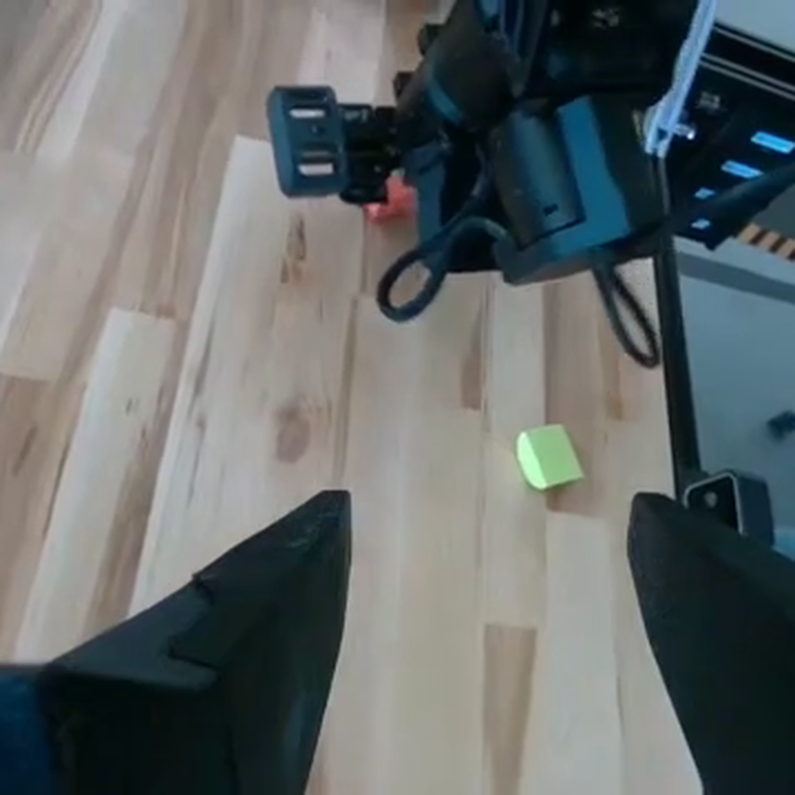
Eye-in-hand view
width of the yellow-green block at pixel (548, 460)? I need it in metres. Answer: ~0.032 m
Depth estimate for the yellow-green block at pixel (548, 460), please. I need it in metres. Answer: ~0.424 m
